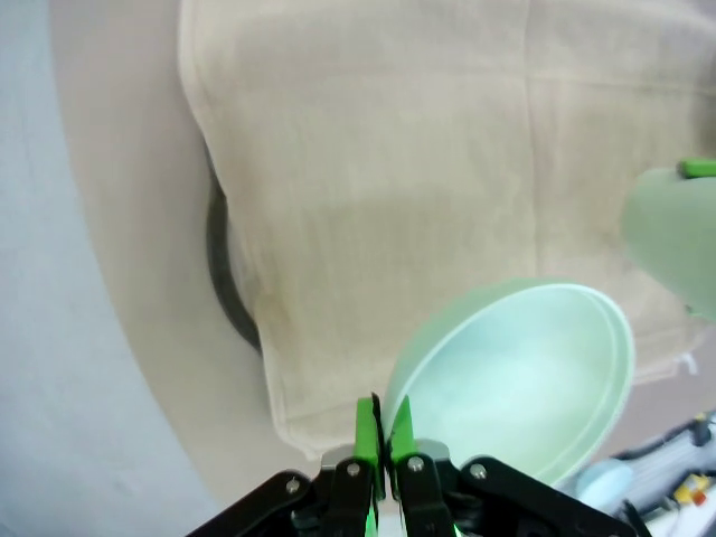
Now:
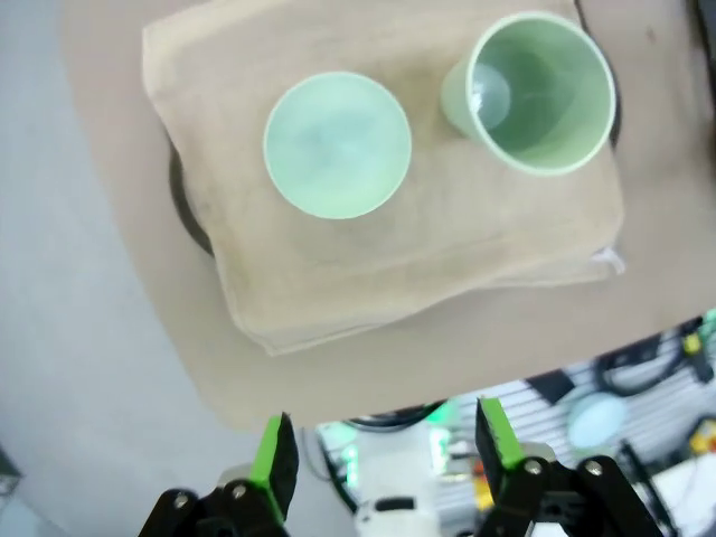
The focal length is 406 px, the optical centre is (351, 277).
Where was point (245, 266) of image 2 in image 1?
[309, 368]
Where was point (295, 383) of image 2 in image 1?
hidden
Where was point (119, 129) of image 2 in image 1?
[130, 146]
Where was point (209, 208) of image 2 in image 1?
[265, 286]
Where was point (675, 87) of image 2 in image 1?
out of view
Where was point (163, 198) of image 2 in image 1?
[194, 263]
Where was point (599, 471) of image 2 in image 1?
on the gripper
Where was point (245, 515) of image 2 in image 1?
on the gripper
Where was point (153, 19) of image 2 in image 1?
out of view
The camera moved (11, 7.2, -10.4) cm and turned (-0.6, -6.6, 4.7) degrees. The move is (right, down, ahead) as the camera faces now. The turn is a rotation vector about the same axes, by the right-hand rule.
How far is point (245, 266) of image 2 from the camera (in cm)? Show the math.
In image 1: (309, 368)
Lens distortion: small
Corrected for the turn = (309, 368) rotated by (0.6, 6.6, -4.7) degrees = (363, 364)
Parallax in x = 363 - 245 = 118 px
Pixels from centre = 363 - 351 = 12 px
Depth = (focal length × move right - pixels from centre × move ahead) / parallax = (406 × 11 - 12 × (-10.4)) / 118 = (4466 - (-124.8)) / 118 = 4590.8 / 118 = 38.9 cm
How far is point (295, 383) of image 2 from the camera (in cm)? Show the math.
In image 1: hidden, so can't triangulate
Estimated depth ≈ 46.5 cm
